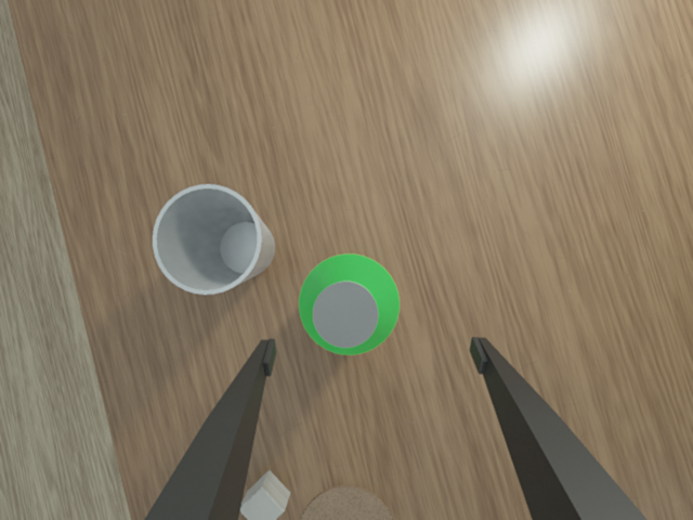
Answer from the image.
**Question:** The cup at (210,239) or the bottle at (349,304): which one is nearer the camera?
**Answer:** The bottle

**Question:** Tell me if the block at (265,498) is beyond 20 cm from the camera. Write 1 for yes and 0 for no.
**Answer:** 1

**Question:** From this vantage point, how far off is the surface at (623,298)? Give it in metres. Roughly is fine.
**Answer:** About 0.34 m

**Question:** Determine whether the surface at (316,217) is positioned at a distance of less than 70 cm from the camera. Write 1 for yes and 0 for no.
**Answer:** 1

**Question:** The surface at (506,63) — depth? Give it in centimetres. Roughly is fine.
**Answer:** About 35 cm

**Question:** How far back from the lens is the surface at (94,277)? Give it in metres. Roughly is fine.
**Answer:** About 0.36 m

